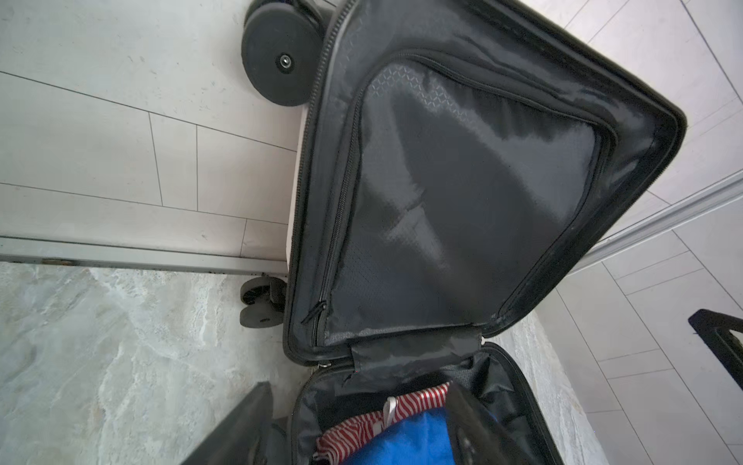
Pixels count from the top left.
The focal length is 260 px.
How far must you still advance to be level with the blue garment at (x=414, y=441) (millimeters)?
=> Roughly 123 millimeters ahead of the tips.
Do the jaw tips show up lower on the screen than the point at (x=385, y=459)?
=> No.
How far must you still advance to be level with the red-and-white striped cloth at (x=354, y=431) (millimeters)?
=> Roughly 129 millimeters ahead of the tips.
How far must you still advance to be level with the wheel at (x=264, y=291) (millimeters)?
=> Roughly 203 millimeters ahead of the tips.
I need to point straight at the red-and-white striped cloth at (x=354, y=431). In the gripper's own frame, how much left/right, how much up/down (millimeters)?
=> Go 4 millimeters to the left and 246 millimeters down.
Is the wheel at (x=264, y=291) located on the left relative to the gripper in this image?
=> Yes.
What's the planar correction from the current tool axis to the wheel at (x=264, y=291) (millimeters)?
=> The in-plane displacement from the gripper axis to the wheel at (x=264, y=291) amounts to 114 millimeters to the left and 102 millimeters down.
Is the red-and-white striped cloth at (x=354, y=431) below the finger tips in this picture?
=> Yes.
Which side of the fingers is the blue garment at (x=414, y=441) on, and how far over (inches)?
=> 2.7 inches to the right, roughly.
